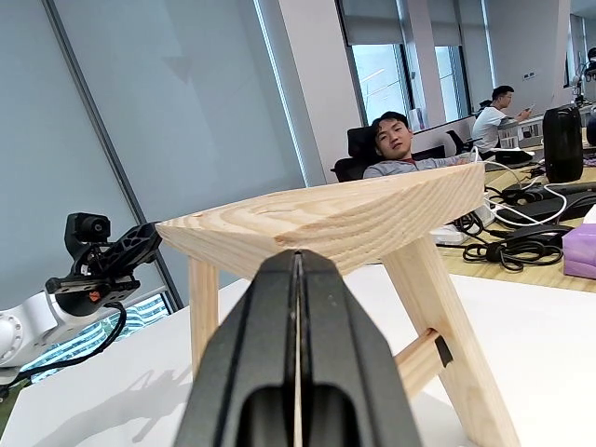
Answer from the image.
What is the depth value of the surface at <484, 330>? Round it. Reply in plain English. Measured from the camera, the surface at <484, 330> is 35 centimeters away.
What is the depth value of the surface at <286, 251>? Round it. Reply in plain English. Measured from the camera, the surface at <286, 251> is 10 centimeters away.
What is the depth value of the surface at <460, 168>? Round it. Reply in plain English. Measured from the camera, the surface at <460, 168> is 16 centimeters away.
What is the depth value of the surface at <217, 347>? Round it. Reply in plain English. Measured from the camera, the surface at <217, 347> is 6 centimeters away.
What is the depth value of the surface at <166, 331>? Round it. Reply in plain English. Measured from the camera, the surface at <166, 331> is 62 centimeters away.
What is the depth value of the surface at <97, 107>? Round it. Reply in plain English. Measured from the camera, the surface at <97, 107> is 143 centimeters away.
